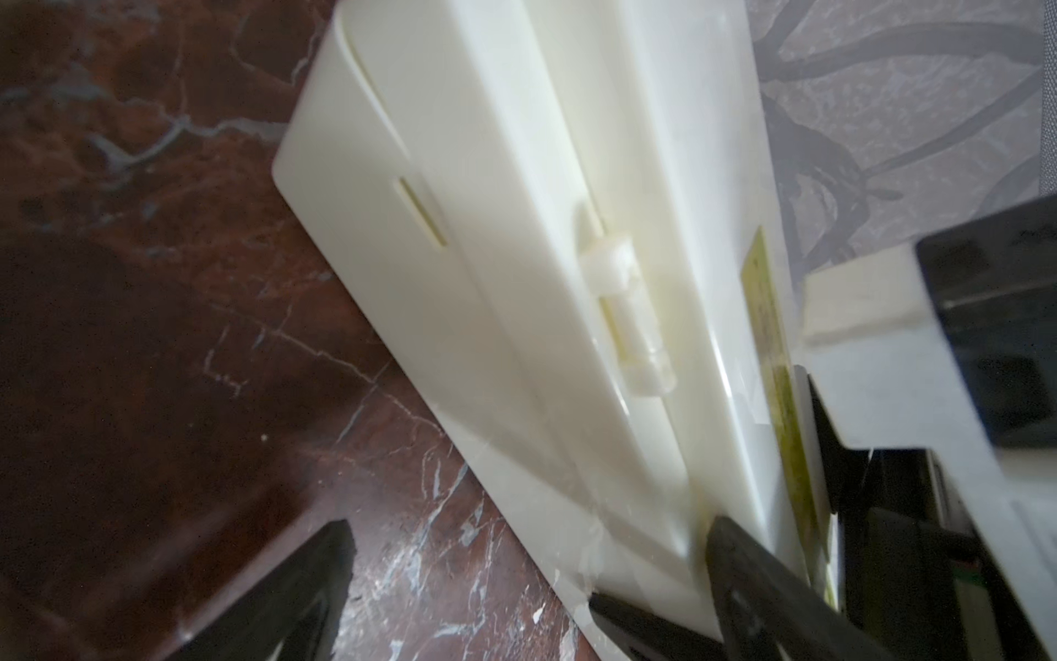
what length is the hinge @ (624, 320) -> ~3.3 centimetres
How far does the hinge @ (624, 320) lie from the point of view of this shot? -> ~7.1 centimetres
